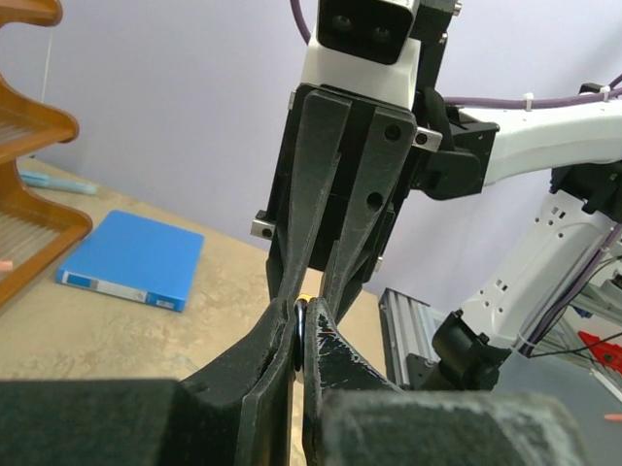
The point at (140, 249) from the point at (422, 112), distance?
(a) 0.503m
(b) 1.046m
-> (a) 0.503m
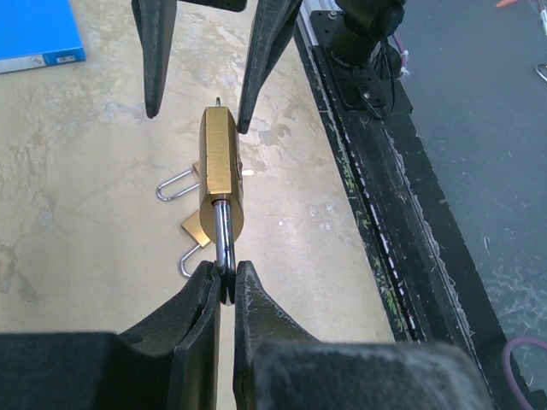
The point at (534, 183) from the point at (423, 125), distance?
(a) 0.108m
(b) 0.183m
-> (b) 0.183m
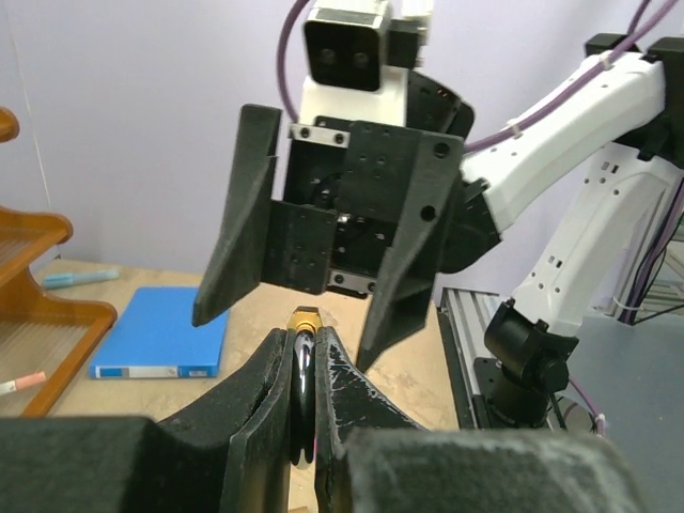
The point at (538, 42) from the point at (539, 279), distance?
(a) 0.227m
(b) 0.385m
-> (b) 0.385m
